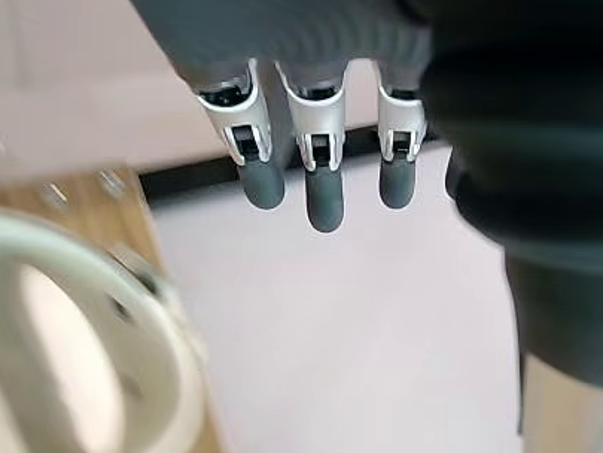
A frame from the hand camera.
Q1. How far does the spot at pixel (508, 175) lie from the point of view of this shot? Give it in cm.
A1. Somewhere near 4.7 cm.

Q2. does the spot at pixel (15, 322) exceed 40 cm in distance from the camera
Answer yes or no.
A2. No

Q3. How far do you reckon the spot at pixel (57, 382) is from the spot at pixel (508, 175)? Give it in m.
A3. They're about 0.179 m apart.

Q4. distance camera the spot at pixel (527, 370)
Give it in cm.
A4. I'd estimate 5.7 cm.

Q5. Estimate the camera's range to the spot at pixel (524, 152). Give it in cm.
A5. Close to 4.4 cm.

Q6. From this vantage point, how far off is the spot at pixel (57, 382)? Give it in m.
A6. I'd say 0.171 m.

